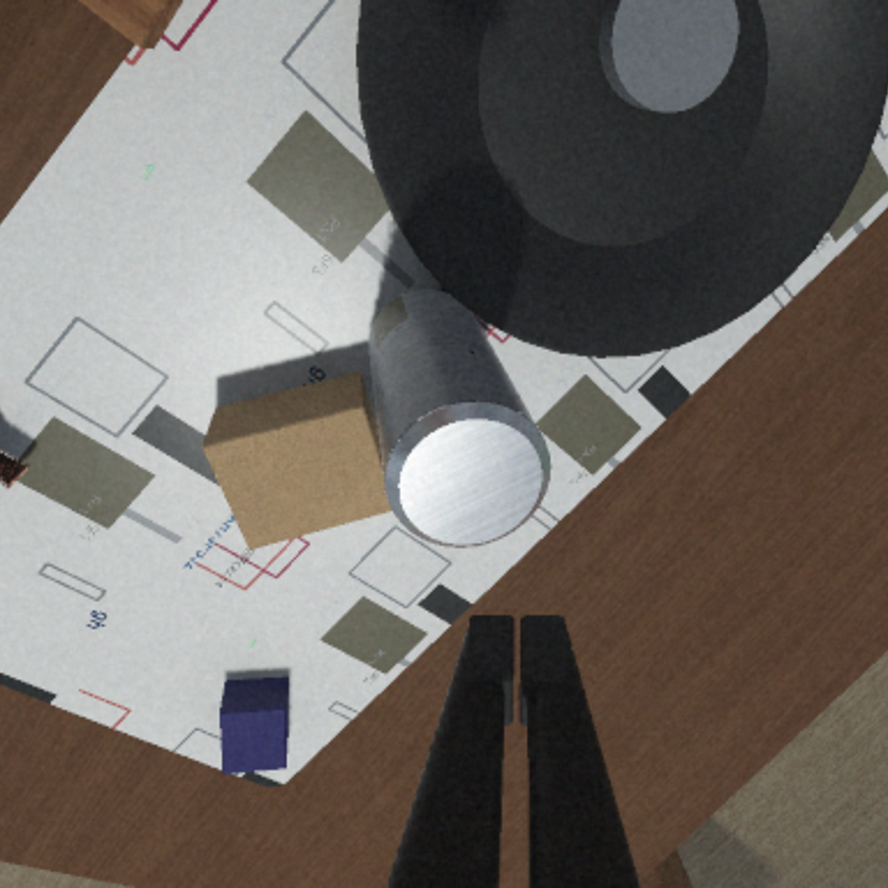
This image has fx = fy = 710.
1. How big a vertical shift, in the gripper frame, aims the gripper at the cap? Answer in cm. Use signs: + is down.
-10.4
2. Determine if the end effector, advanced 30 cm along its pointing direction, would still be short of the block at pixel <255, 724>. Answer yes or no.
no
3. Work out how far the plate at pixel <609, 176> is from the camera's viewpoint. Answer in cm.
31.8
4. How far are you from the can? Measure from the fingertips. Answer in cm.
9.7
